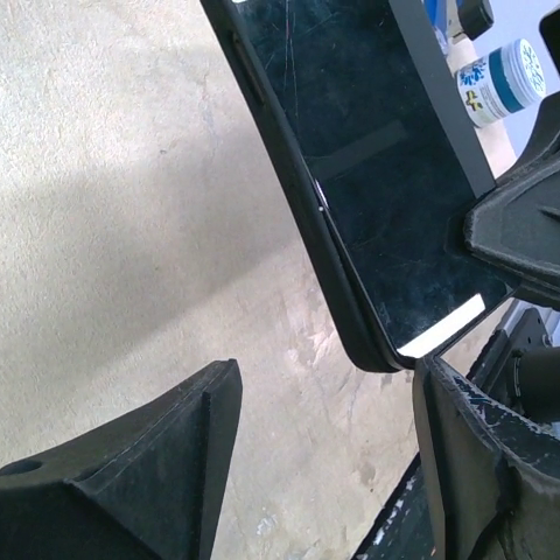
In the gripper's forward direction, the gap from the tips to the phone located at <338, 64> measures 6 cm.
